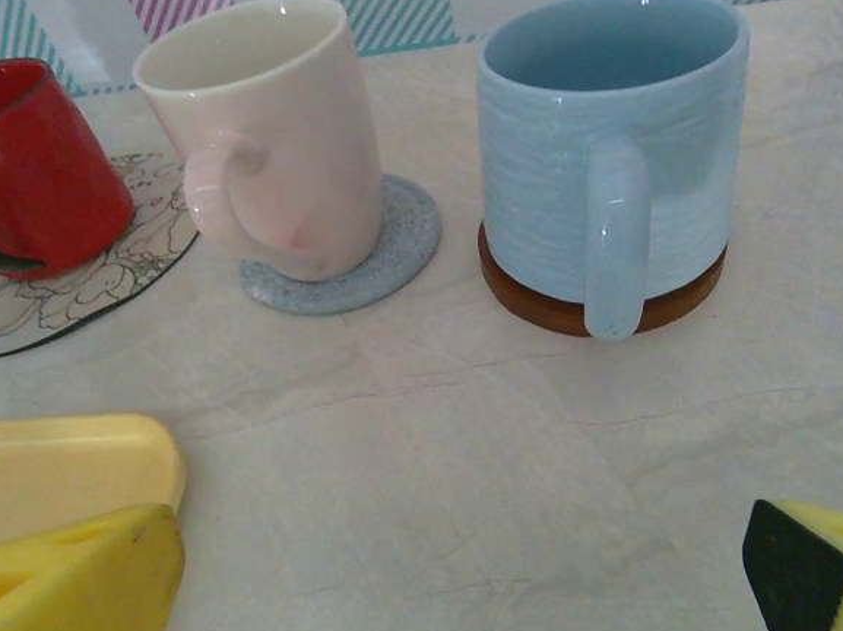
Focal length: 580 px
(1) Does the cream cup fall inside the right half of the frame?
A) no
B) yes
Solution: A)
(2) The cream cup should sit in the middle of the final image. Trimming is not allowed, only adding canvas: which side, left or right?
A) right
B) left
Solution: B)
